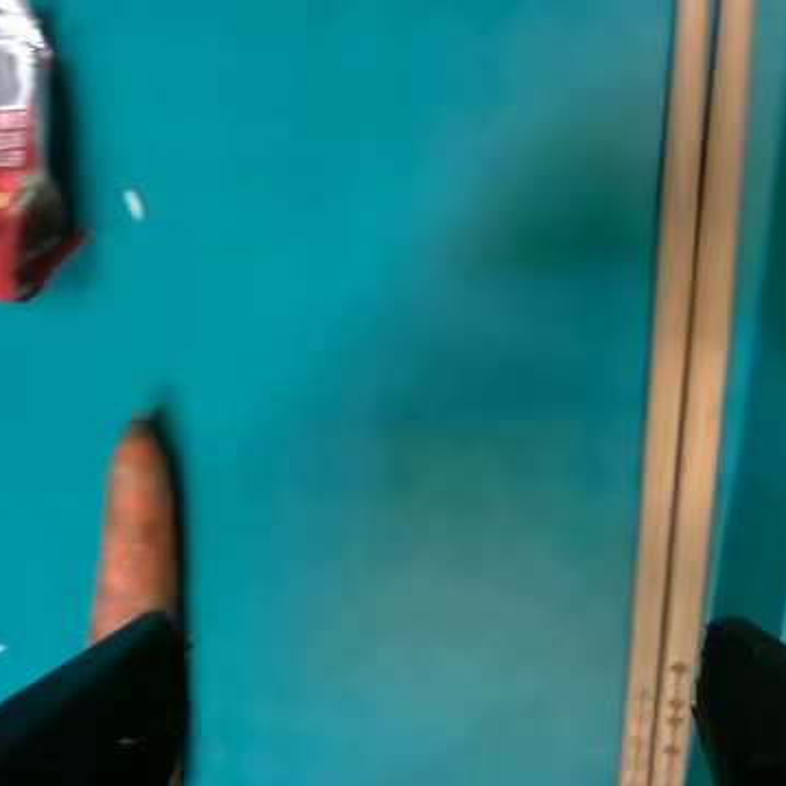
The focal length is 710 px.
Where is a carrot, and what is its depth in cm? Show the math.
Pixel: (134, 537)
Opposite edges: (103, 529), (175, 538)
Apparent size = sqrt((175 - 103)**2 + (538 - 529)**2) = 73 px
True size ~ 1.7 cm
Depth = focal length * true size / apparent size = 710 * 1.7 / 73 = 16.5 cm
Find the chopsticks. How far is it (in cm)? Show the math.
Pixel: (688, 395)
Opposite edges: (651, 391), (723, 396)
Apparent size = sqrt((723 - 651)**2 + (396 - 391)**2) = 72 px
True size ~ 1.4 cm
Depth = focal length * true size / apparent size = 710 * 1.4 / 72 = 13.8 cm
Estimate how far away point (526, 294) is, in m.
0.153
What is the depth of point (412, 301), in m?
0.159
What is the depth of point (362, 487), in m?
0.171
